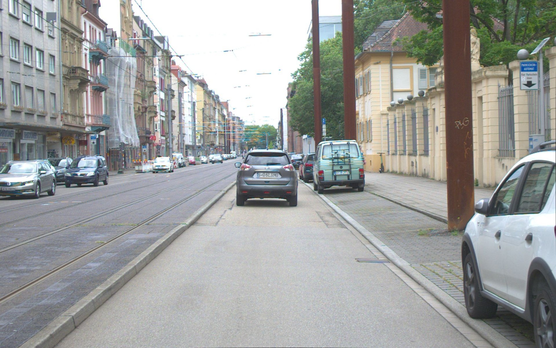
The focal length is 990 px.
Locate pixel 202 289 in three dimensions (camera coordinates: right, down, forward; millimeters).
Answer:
(-846, 1353, 11348)

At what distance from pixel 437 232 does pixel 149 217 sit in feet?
23.0

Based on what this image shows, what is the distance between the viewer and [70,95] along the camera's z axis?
7943 centimetres

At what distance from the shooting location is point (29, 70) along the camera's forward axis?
219 ft

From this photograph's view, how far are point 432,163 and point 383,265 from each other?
33636 millimetres

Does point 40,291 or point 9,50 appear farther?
point 9,50

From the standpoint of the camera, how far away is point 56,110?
74.4 meters

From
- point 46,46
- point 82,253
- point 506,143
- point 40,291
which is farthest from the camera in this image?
point 46,46

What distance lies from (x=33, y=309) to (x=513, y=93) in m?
25.4

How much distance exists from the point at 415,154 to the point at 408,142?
12.4 feet

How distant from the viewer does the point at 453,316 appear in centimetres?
981

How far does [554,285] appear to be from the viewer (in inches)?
276

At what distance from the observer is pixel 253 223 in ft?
72.0

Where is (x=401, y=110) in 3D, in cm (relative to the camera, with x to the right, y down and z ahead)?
(752, -356, 5958)

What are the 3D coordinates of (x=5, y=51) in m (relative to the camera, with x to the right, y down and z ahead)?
(-16.44, -7.19, 60.31)

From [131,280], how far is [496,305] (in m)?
4.45

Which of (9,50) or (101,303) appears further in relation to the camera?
(9,50)

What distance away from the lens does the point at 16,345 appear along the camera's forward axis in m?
7.43

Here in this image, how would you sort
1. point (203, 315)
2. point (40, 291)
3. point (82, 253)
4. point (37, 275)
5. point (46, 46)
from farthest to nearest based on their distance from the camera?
point (46, 46)
point (82, 253)
point (37, 275)
point (40, 291)
point (203, 315)

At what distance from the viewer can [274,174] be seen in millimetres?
28388

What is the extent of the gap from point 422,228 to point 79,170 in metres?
35.0

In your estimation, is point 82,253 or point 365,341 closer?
point 365,341

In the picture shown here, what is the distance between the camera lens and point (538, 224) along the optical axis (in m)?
7.18
